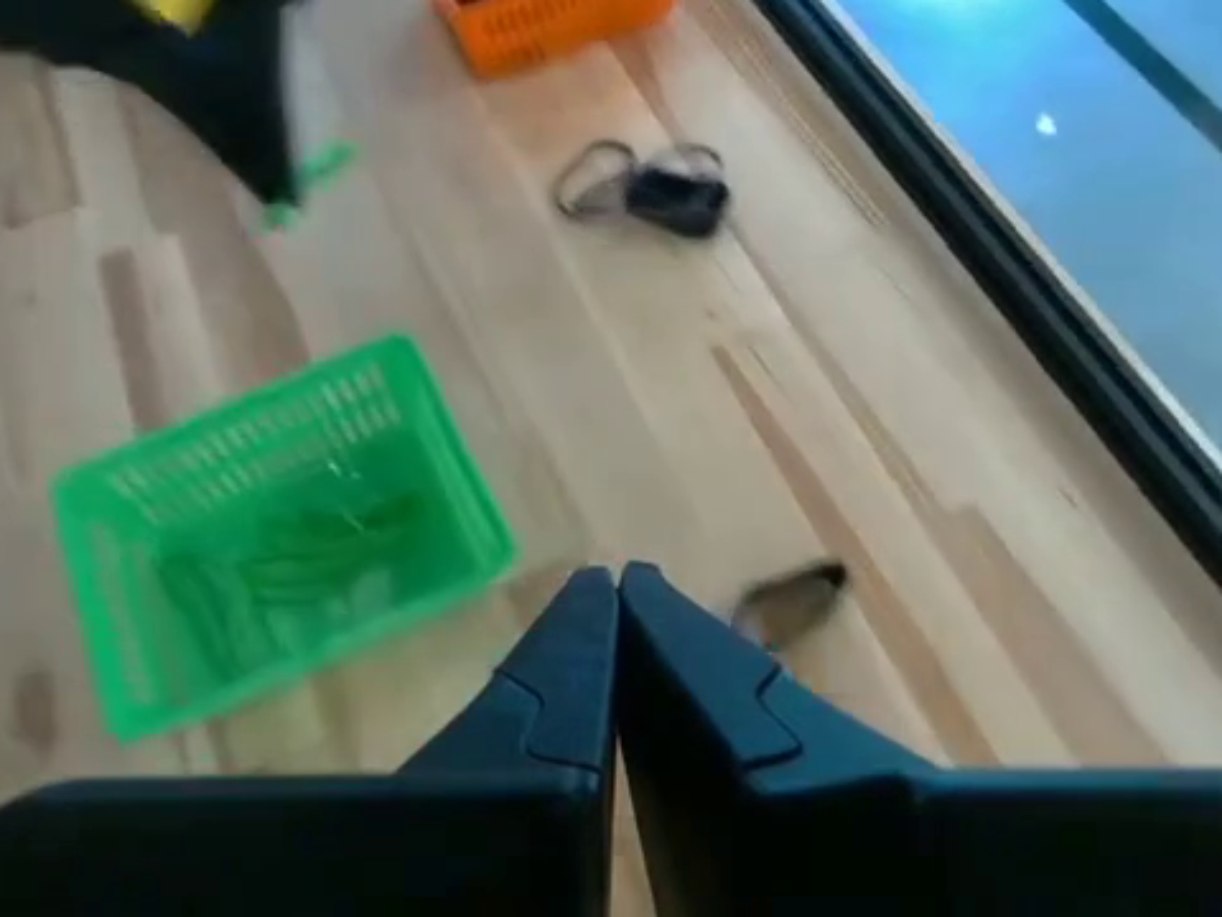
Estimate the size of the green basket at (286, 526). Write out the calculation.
Physical span ≈ 15.1 cm
Edges: (81, 618), (467, 451)
Span in pixels = √((467 - 81)² + (618 - 451)²) = 421 px
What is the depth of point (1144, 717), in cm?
32.2
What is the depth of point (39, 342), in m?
0.411
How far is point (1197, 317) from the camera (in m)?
1.386
